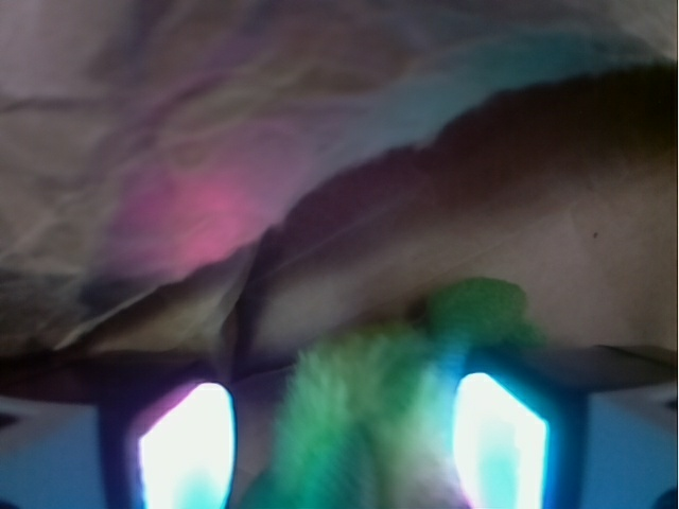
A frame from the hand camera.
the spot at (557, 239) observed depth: 8.1 cm
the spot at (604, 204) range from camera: 7.9 cm
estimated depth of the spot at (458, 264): 8.6 cm
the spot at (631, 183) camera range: 7.8 cm
